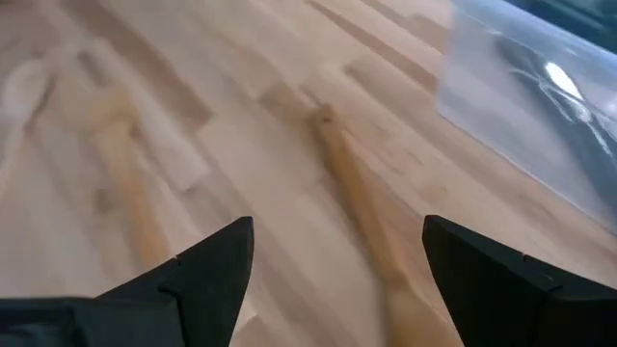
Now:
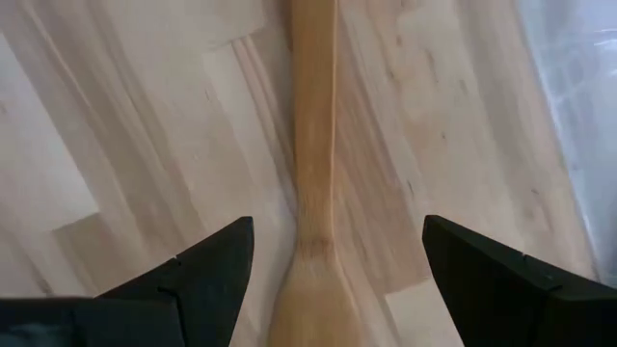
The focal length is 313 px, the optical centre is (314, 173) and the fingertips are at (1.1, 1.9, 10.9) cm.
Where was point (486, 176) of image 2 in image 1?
[482, 199]
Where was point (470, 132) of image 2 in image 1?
[457, 180]
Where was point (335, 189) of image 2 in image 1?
[392, 242]
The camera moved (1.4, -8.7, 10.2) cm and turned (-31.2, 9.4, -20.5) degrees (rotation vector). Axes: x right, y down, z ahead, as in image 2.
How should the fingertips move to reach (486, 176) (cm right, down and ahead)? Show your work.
Same point in image 1: (482, 199)
Lens distortion: small
With the camera's turn undone = (482, 199) rotated by (31.2, -9.4, 20.5) degrees = (440, 77)
Parallax in y = 77 - 176 = -99 px
Pixels from centre = 77 - 173 = -96 px
Depth = (focal length * move down - pixels from centre * move ahead) / parallax = (313 * (-8.7) - (-96) * 10.2) / (-99) = (-2723.1 - (-979.2)) / (-99) = -1743.9 / (-99) = 17.6 cm
Right of the camera = (x - centre x) * depth / focal length = (486 - 314) * 17.6 / 313 = 9.7 cm
Down from the camera = (y - centre y) * depth / focal length = (176 - 173) * 17.6 / 313 = 0.2 cm
From the fingertips = (right, down, depth) - fingertips = (9.7, 0.2, 17.6) - (1.1, 1.9, 10.9) = (8.6, -1.7, 6.7) cm
Would closing now pinch that exact spot? no
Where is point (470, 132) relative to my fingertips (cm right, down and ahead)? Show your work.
Same point in image 1: (457, 180)
Lens distortion: small
With the camera's turn undone = (457, 180) rotated by (31.2, -9.4, 20.5) degrees = (429, 49)
Parallax in y = 49 - 132 = -83 px
Pixels from centre = 49 - 173 = -124 px
Depth = (focal length * move down - pixels from centre * move ahead) / parallax = (313 * (-8.7) - (-124) * 10.2) / (-83) = (-2723.1 - (-1264.8)) / (-83) = -1458.3 / (-83) = 17.6 cm
Right of the camera = (x - centre x) * depth / focal length = (470 - 314) * 17.6 / 313 = 8.8 cm
Down from the camera = (y - centre y) * depth / focal length = (132 - 173) * 17.6 / 313 = -2.3 cm
From the fingertips = (right, down, depth) - fingertips = (8.8, -2.3, 17.6) - (1.1, 1.9, 10.9) = (7.7, -4.2, 6.7) cm
Would closing now pinch that exact spot? no
